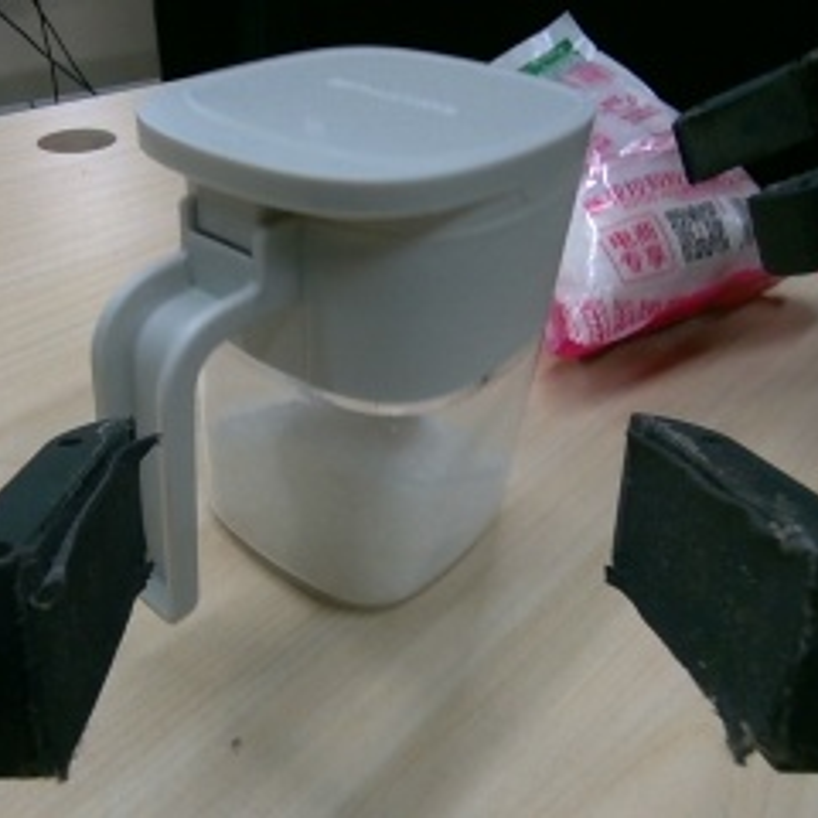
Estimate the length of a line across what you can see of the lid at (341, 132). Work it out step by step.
Real size ~ 7.7 cm
Opposite edges: (141, 132), (574, 132)
Apparent size = 574 - 141 = 433 px
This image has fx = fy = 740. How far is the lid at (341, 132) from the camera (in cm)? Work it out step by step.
Distance = focal length * real size / apparent size = 740 * 7.7 / 433 = 13.2 cm
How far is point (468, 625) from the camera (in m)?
0.184
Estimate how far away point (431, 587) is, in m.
0.193
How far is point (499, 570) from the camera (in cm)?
19.8
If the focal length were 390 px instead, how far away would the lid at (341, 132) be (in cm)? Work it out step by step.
Distance = focal length * real size / apparent size = 390 * 7.7 / 433 = 6.9 cm
